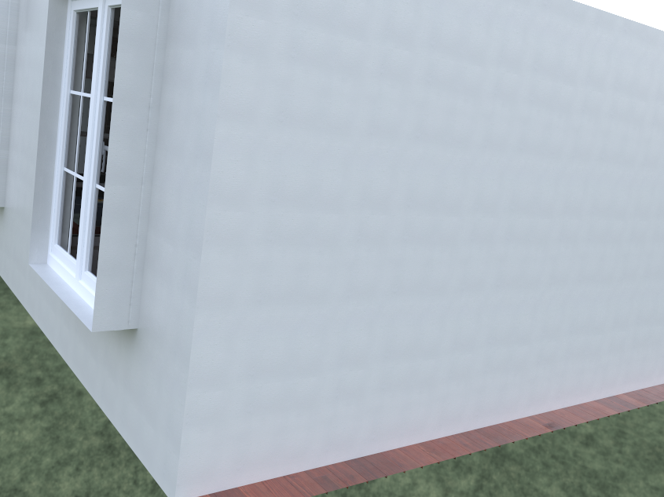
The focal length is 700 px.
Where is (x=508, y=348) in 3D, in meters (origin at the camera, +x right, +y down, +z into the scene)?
(1.24, 0.70, 4.97)

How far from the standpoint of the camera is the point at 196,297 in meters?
3.43

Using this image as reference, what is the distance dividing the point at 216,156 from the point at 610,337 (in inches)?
154

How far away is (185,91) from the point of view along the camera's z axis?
353 centimetres

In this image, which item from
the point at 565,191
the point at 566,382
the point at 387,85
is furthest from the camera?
the point at 566,382

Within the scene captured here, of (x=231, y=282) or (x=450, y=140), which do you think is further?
(x=450, y=140)

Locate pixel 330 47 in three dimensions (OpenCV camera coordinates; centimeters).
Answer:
(-1, -103, 352)

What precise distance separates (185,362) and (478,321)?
209 centimetres

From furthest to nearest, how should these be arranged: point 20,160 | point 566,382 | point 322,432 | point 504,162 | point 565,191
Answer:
1. point 20,160
2. point 566,382
3. point 565,191
4. point 504,162
5. point 322,432

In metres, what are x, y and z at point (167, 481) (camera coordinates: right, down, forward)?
(-0.85, 1.21, 3.70)

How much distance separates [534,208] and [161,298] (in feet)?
8.50

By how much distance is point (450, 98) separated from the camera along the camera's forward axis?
409cm

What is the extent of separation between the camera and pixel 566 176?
4925 millimetres

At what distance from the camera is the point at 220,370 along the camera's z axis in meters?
3.60

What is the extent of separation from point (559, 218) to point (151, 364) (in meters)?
2.97

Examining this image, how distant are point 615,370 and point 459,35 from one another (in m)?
3.38

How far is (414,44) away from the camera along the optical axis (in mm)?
3837

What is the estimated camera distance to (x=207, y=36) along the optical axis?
333cm

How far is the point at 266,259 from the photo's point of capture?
11.8 ft

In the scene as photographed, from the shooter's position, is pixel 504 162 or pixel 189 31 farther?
pixel 504 162

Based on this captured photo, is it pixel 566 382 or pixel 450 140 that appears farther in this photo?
pixel 566 382

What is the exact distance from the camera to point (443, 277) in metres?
4.42

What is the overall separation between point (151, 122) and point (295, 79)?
89cm
